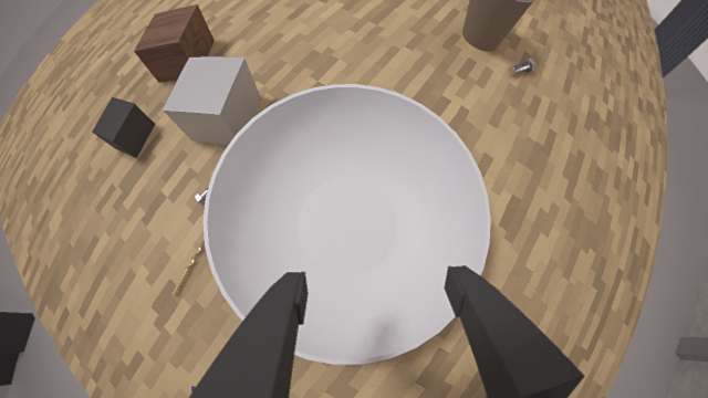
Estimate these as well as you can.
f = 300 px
Question: Looking at this photo, what's the depth of the bowl at pixel (347, 218)? [centimeters]
Answer: The bowl at pixel (347, 218) sits about 23.6 centimetres away.

Question: what is distance of the cup at pixel (491, 21) to the camera
[centimeters]
Answer: 25.0 centimetres.

Question: Compute the depth of point (64, 270) in camera coordinates. [centimeters]
Answer: Roughly 21.5 centimetres from the viewpoint.

Question: Taking depth into account, what's the distance between point (496, 149) and the cup at pixel (491, 21)? [centimeters]
Answer: Close to 13.6 centimetres.

Question: What's the depth to the block at pixel (212, 98)? [centimeters]
Answer: Estimated at 20.6 centimetres.

Question: how far the bowl at pixel (347, 218) from the block at pixel (212, 98)
[centimeters]
Answer: They're about 14.2 centimetres apart.

